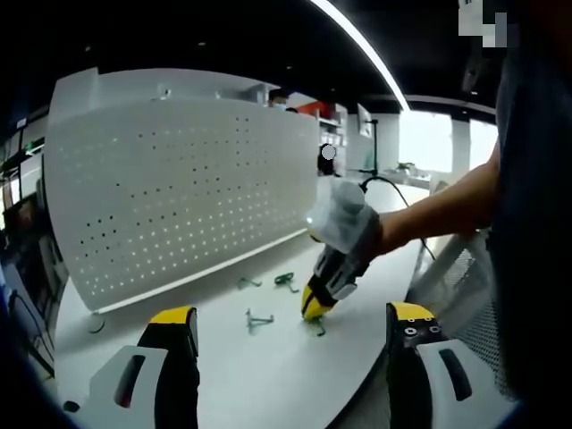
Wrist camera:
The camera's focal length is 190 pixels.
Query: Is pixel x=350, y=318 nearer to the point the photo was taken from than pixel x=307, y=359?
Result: No
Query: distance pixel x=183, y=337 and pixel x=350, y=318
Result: The Euclidean distance from pixel x=183, y=337 to pixel x=350, y=318 measures 278 millimeters.
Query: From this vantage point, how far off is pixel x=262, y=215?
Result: From the viewpoint of this photo, pixel x=262, y=215 is 481 millimeters away.
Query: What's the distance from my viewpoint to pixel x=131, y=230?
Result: The camera sees pixel x=131, y=230 at a depth of 254 millimeters.
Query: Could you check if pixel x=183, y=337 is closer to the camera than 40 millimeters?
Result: No
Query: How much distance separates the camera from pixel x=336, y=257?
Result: Looking through the camera, pixel x=336, y=257 is about 254 millimeters away.
